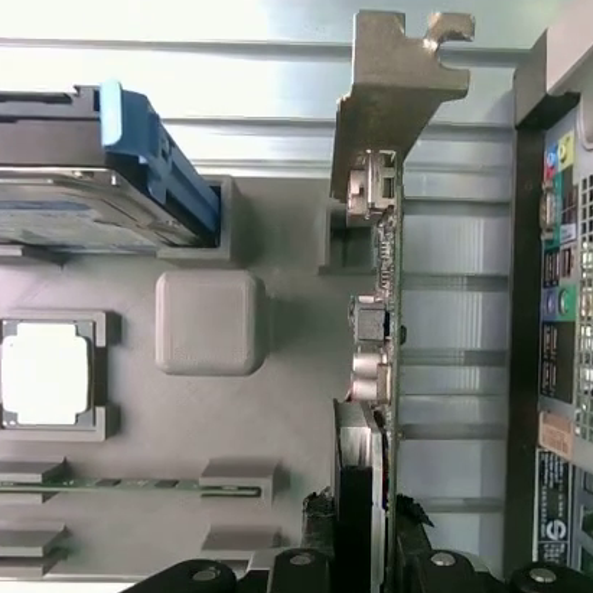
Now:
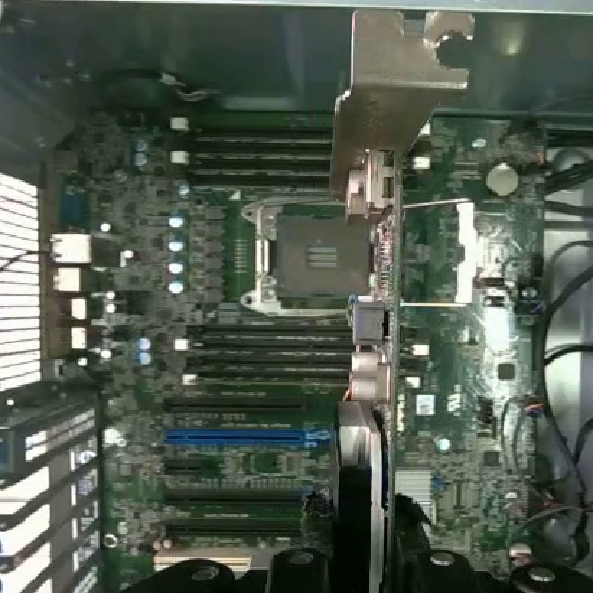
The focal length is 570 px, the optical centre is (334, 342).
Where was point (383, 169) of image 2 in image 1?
moved
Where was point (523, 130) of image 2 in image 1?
out of view
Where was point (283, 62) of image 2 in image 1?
out of view
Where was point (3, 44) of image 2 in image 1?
out of view
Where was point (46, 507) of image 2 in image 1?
out of view
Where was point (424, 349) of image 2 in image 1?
out of view
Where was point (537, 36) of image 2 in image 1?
out of view
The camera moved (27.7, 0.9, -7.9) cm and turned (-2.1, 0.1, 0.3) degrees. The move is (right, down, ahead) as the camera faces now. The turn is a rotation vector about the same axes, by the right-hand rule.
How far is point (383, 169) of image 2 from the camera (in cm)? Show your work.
Match in image 1: it moved, so can't triangulate
Depth ≈ 13.9 cm
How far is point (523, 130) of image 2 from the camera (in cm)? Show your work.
Match in image 1: out of view, so can't triangulate
Depth ≈ 36.1 cm
